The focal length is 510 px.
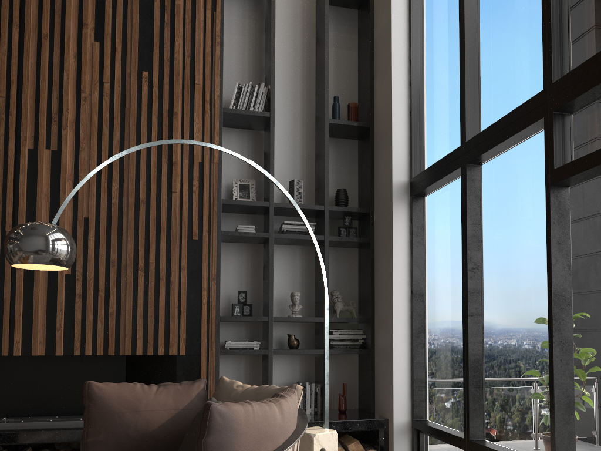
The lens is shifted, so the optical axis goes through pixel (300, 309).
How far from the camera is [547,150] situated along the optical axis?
2.77 meters

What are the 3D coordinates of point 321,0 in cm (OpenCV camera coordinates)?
(20, -296, 493)

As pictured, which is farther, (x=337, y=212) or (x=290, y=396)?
(x=337, y=212)

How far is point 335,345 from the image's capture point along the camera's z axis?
4744mm

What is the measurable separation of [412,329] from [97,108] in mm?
3141

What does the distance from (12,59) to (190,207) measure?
1.74 metres

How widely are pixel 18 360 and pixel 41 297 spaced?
0.73 m

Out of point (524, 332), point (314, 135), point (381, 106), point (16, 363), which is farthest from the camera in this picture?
point (314, 135)

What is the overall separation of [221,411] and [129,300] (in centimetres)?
228

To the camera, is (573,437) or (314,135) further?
(314,135)

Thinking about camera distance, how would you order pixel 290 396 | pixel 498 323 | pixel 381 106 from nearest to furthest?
pixel 290 396 < pixel 498 323 < pixel 381 106

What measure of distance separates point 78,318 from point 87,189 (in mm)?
1024

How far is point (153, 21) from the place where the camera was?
4283 mm

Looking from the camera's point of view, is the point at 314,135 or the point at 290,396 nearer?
the point at 290,396

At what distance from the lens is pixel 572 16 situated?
108 inches

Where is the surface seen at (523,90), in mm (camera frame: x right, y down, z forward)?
(1363, -1339, 3143)

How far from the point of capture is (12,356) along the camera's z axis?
14.2 feet

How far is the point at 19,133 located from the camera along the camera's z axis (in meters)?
4.00

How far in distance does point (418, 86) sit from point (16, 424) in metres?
4.31

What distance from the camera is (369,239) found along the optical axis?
15.7 ft

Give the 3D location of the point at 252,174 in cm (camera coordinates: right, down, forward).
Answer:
(-46, -129, 490)

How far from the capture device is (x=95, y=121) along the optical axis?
13.5ft

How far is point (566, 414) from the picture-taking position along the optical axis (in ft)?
8.87
